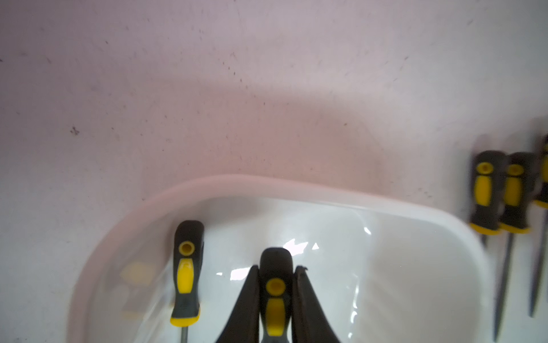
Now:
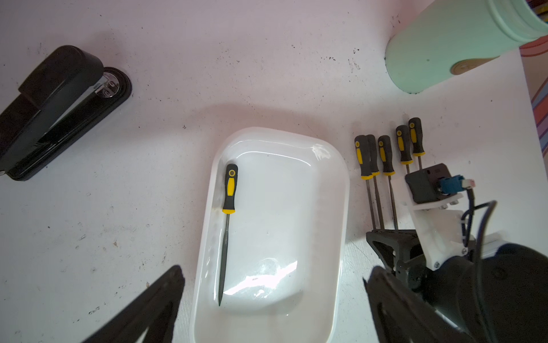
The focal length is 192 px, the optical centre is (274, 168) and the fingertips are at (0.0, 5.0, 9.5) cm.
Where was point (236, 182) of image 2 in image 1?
[200, 261]
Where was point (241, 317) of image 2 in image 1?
out of view
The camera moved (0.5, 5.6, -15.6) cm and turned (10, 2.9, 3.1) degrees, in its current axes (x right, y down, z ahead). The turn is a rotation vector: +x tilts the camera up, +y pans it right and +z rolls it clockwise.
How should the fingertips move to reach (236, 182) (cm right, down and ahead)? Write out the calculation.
Match in image 1: (200, 261)
Lens distortion: small
With the camera's turn undone = (200, 261) rotated by (-10, -2.9, -3.1) degrees = (186, 314)
Disparity in y = 314 - 182 = 132 px
Pixels from centre = 314 - 168 = 146 px
Depth = (focal length × move down - pixels from centre × move ahead) / disparity = (192 × 5.6 - 146 × (-15.6)) / 132 = (1075.2 - (-2277.6)) / 132 = 3352.8 / 132 = 25.4 cm
Right of the camera ≈ -5.1 cm
Down from the camera ≈ 1.7 cm
From the fingertips = (right, down, depth) - fingertips = (-5.1, 1.7, 25.4) - (0.0, 5.0, 9.5) = (-5.1, -3.3, 15.9) cm
Between the fingers? no
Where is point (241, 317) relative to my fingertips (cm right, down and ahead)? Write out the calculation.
Match in image 1: out of view, so can't triangulate
Depth ≈ 25.3 cm
Right of the camera ≈ -4.5 cm
Down from the camera ≈ 18.4 cm
From the fingertips = (right, down, depth) - fingertips = (-4.5, 18.4, 25.3) - (0.0, 5.0, 9.5) = (-4.5, 13.4, 15.8) cm
Between the fingers? no
